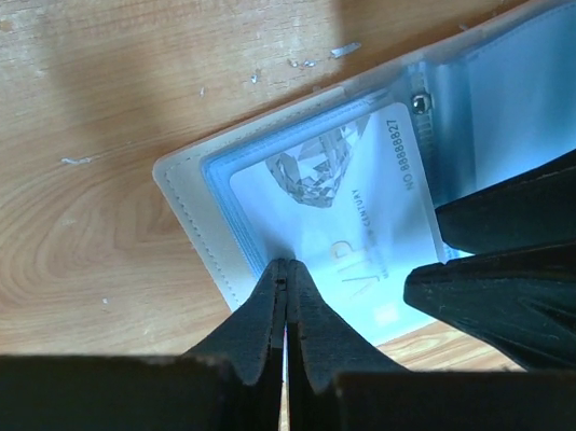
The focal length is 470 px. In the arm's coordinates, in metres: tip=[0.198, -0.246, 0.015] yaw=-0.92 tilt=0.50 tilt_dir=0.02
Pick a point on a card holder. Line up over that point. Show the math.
Card holder: at (314, 186)
Going straight down, the gripper lands at: (276, 252)
Offset right in the picture ~ 0.009 m
Offset up in the picture ~ 0.028 m
Picture right, in the arm's axes = (cos(yaw), sin(yaw)) = (cos(-0.92), sin(-0.92)) = (0.606, -0.796)
Picture up, in the arm's axes = (-sin(yaw), cos(yaw)) = (0.796, 0.606)
Move = offset right * picture right + offset up * picture up = 0.009 * (0.606, -0.796) + 0.028 * (0.796, 0.606) = (0.028, 0.010) m
Target = tip + move = (0.198, -0.246) + (0.028, 0.010) = (0.226, -0.236) m
Distance to move = sqrt(0.028**2 + 0.010**2) = 0.030 m
Lined up before moving (within 0.02 m)? 0.030 >= 0.02, so no
